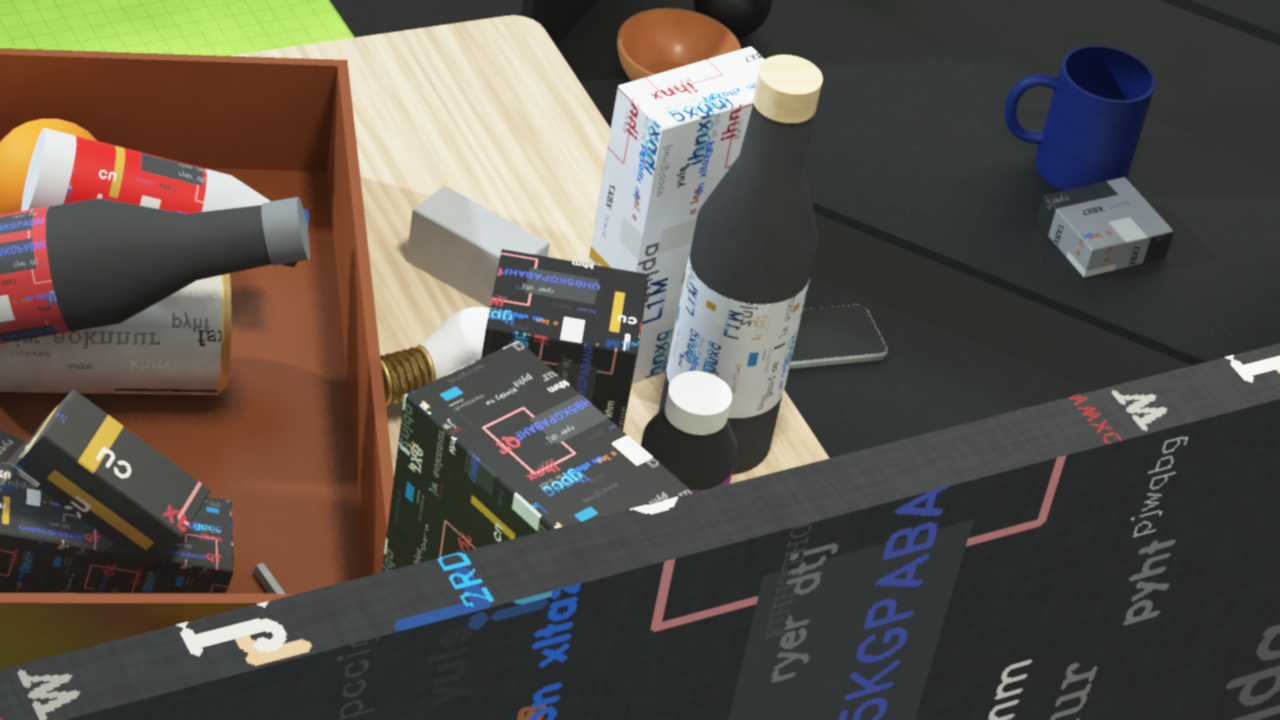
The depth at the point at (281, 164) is 5.8 ft.
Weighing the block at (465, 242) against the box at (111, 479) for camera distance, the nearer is the box.
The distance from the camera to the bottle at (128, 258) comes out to 4.9 ft.
